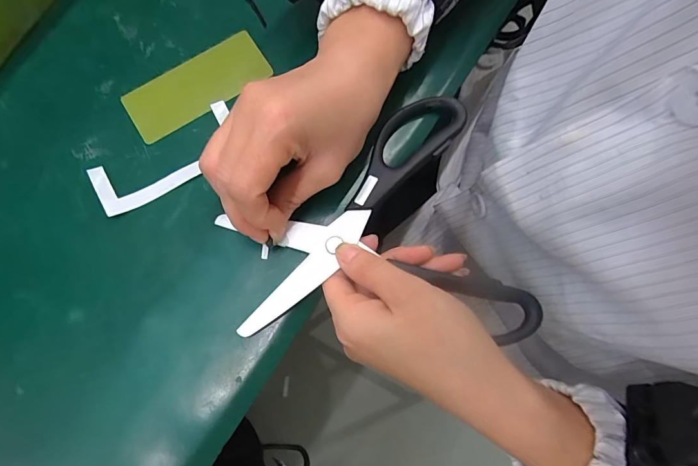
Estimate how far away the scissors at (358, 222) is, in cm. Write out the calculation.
Edges: (236, 328), (538, 326)
Physical size parallel to the image plane: about 17.9 cm
Size in the image = sqrt((538 - 236)^2 + (328 - 326)^2) = 302 px
Focal length: about 380 px
Distance from the camera = focal length * physical size / size in the image = 380 * 17.9 / 302 = 22.5 cm
